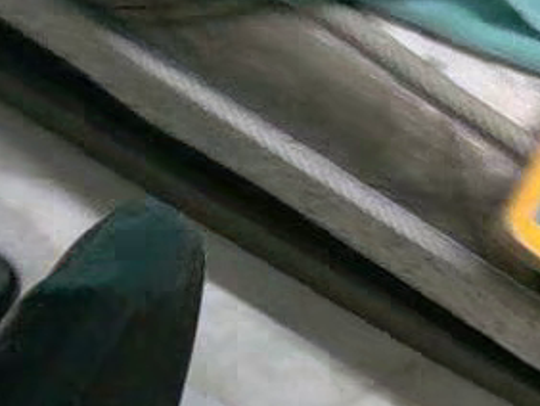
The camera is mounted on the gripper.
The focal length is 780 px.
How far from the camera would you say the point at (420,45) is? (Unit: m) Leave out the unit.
0.313

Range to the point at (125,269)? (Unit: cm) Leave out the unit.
8.2

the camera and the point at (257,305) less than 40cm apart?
no

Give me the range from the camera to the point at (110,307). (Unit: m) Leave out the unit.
0.074

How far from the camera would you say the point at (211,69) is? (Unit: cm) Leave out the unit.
37.1

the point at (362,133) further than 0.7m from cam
no

